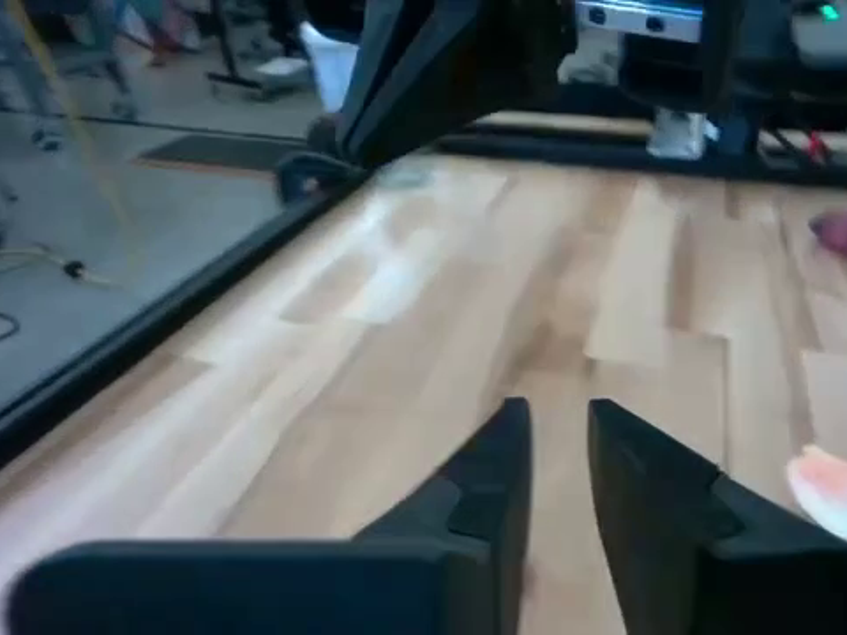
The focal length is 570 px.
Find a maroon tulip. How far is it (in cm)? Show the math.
Position in the image: (844, 230)
Opposite edges: (841, 209), (841, 256)
Size in the image = 256 - 209 = 47 px
Physical size ~ 3.9 cm
Depth = focal length * physical size / size in the image = 570 * 3.9 / 47 = 47.3 cm
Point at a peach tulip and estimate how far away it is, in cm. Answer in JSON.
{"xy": [844, 491], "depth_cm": 24.1}
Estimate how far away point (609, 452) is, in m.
0.088
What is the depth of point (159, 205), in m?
2.553
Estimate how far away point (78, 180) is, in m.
2.812
